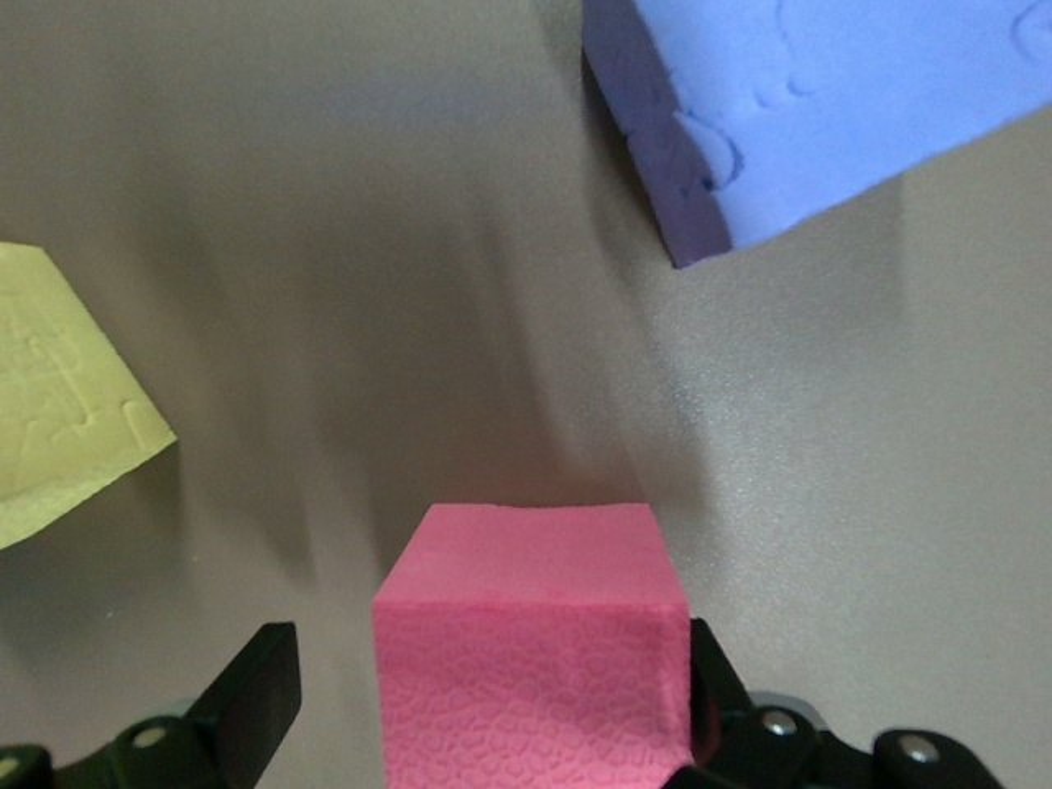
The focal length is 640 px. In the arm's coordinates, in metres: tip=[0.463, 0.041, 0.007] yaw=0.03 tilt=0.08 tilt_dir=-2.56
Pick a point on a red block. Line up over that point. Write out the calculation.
Red block: at (535, 643)
Going straight down, the gripper lands at: (488, 628)
Error right in the image ≈ 0.015 m
Error up in the image ≈ 0.021 m, after correcting for the viewing angle (in raw pixels, the point is below the landing spot)
Image right, in the arm's axes = (cos(yaw), sin(yaw)) = (cos(0.03), sin(0.03)) = (1.000, 0.030)
Image up, in the arm's axes = (-sin(yaw), cos(yaw)) = (-0.030, 1.000)
Move = error right · image right + error up · image up = 0.015 · (1.000, 0.030) + 0.021 · (-0.030, 1.000) = (0.014, 0.021) m
New position = tip + move = (0.463, 0.041) + (0.014, 0.021) = (0.477, 0.062) m
Length of the move = √(0.014² + 0.021²) = 0.025 m
Lined up before the move (within 0.02 m)? 0.025 ≥ 0.02, so no
